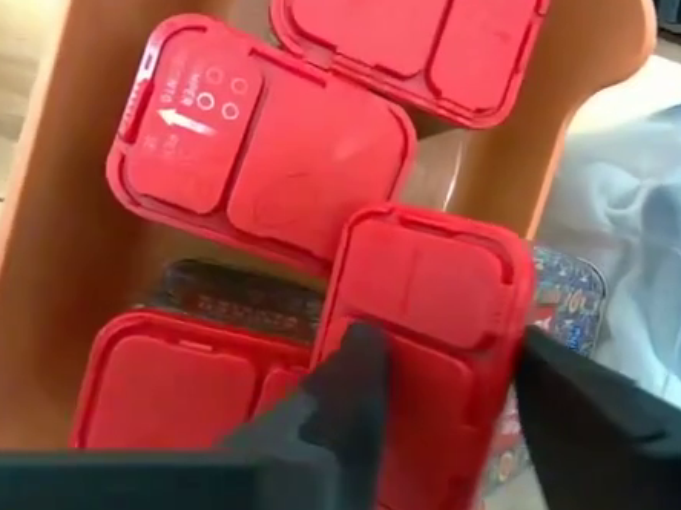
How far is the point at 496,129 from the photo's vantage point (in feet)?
0.62

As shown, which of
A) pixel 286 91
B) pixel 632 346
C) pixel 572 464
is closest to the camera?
pixel 572 464

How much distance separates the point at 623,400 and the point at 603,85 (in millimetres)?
113

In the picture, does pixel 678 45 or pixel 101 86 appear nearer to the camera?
pixel 101 86

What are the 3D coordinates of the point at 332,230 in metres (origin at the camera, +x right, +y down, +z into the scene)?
(-0.002, -0.006, 0.123)

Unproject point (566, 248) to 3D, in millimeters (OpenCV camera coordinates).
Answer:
(88, -2, 183)

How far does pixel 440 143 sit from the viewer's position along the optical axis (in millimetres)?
203

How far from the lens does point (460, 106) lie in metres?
0.12

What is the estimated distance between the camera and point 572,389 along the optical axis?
69mm

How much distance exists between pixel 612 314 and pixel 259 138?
0.13 m

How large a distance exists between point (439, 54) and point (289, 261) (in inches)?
2.47

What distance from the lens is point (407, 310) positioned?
0.323 ft

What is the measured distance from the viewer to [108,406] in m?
0.13

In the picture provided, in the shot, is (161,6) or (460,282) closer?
(460,282)

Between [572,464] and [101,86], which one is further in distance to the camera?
[101,86]

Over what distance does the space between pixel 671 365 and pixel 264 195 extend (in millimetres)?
125

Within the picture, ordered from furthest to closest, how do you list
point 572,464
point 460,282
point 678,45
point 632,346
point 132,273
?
point 678,45 → point 132,273 → point 632,346 → point 460,282 → point 572,464

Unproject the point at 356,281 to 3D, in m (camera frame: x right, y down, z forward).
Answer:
(0.004, 0.006, 0.106)

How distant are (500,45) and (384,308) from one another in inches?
2.98

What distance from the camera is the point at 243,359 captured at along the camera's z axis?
12.5 cm

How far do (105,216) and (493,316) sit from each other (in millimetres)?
120

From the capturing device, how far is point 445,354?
94 mm

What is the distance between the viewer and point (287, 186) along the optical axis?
120mm
